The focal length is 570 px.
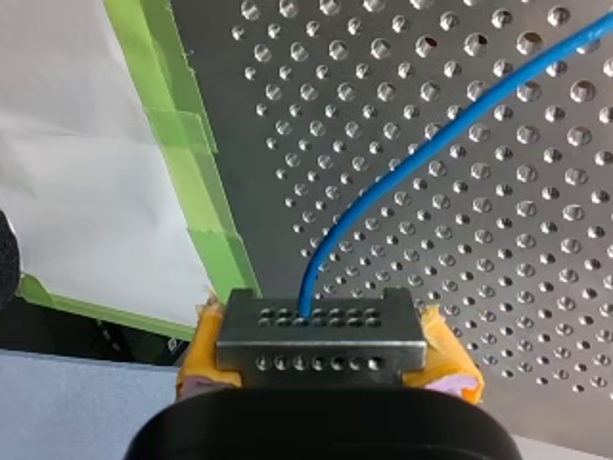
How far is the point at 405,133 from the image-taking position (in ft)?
0.895

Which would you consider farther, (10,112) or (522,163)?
(10,112)

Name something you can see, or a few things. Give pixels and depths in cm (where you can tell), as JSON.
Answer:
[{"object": "blue cable", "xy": [437, 144]}, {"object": "perforated desk", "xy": [573, 252], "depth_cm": 27.6}]

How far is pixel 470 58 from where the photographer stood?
0.237 m

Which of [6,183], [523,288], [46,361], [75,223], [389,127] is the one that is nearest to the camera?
[389,127]

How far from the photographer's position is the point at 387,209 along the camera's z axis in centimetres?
31.4

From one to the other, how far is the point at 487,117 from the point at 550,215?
5.7 cm

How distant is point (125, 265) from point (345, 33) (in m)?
0.303

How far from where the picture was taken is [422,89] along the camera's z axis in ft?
0.835

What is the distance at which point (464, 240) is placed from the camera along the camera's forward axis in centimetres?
30.0

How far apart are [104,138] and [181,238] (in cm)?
8.4

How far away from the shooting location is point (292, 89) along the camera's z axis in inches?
11.18

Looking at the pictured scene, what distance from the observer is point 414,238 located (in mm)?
314

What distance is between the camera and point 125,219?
43.1 centimetres

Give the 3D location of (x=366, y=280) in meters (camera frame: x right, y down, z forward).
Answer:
(0.037, 0.031, 0.354)

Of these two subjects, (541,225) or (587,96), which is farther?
(541,225)

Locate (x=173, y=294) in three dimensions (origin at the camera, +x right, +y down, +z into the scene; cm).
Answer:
(-10.9, 5.3, 47.2)

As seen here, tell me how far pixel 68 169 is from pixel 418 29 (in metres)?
0.296
